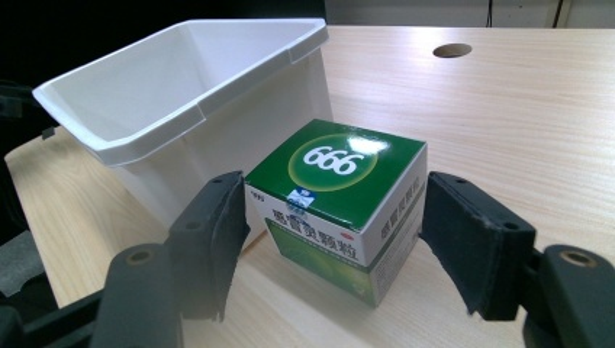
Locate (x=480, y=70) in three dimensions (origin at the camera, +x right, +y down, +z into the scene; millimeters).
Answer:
(203, -121, 365)

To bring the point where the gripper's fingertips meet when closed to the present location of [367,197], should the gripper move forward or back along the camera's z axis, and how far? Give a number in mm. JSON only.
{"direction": "forward", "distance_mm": 45}

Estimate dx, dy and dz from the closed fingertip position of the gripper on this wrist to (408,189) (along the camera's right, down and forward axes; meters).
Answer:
(0.047, 0.002, 0.063)

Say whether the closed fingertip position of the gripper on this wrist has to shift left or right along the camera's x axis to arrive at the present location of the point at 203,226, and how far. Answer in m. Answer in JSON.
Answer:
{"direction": "left", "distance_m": 0.032}

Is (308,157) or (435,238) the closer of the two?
(435,238)

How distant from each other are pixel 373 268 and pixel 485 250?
0.337 ft

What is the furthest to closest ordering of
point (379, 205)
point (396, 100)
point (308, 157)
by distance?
point (396, 100) → point (308, 157) → point (379, 205)

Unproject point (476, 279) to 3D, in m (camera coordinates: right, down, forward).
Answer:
(0.040, 0.025, 0.074)

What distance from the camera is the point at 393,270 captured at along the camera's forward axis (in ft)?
0.630

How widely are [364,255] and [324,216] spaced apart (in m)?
0.028

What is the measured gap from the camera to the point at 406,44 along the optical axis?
473 mm

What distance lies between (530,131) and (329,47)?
0.363m

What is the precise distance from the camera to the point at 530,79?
1.071 feet

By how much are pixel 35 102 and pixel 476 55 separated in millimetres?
606

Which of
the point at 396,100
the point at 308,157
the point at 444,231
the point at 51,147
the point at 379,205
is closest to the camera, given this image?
the point at 444,231

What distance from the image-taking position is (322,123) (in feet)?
0.726

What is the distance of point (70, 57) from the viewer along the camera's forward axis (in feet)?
2.102

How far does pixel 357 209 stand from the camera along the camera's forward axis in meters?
0.154

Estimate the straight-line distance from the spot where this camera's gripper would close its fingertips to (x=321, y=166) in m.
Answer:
0.074

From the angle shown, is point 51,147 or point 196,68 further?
point 51,147

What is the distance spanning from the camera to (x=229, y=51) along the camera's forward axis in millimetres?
336

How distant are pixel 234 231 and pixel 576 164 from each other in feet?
0.856

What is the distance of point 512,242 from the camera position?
0.217 ft

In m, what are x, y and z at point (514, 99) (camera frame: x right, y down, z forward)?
(0.203, -0.073, 0.306)

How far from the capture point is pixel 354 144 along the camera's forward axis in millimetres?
194

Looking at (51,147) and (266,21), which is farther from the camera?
(51,147)

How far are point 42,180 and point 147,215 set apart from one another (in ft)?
0.789
